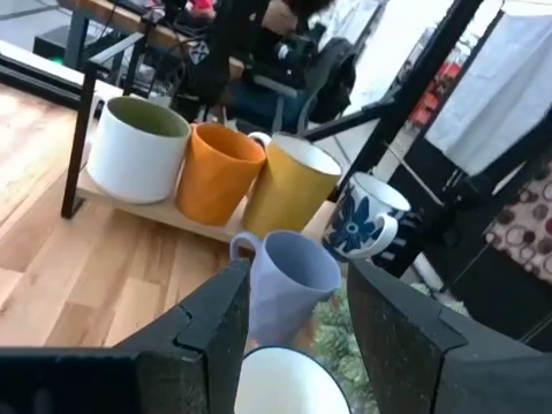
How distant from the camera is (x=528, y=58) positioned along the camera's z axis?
2331 mm

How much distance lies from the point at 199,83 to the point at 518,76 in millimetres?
2502

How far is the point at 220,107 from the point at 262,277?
400mm

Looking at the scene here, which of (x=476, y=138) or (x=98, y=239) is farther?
(x=476, y=138)

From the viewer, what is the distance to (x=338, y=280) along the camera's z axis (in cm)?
37.5

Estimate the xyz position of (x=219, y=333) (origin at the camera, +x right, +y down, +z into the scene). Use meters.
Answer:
(-0.010, 0.022, 0.065)

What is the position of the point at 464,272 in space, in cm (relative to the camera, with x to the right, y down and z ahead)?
(126.4, 44.1, 250.1)

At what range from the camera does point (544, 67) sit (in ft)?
7.350

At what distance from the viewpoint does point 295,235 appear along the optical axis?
1.348ft

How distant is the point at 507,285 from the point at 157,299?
239.8 centimetres

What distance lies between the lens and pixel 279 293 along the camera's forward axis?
0.355 metres

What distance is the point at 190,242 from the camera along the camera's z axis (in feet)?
1.585

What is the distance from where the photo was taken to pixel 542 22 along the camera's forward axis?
228.9 centimetres

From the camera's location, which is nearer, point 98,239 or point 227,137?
point 98,239

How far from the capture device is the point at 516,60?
239.6 cm

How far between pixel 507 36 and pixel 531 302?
1712 millimetres

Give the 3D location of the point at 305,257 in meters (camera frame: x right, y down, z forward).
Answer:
(0.033, 0.057, 0.417)

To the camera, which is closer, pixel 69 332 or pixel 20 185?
pixel 69 332

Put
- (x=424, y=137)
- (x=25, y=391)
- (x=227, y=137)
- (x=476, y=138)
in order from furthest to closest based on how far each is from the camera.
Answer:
(x=424, y=137)
(x=476, y=138)
(x=227, y=137)
(x=25, y=391)

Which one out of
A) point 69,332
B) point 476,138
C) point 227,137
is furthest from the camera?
point 476,138

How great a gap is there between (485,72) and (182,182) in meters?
2.812

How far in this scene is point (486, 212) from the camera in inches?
95.10

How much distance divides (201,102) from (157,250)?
30.6cm
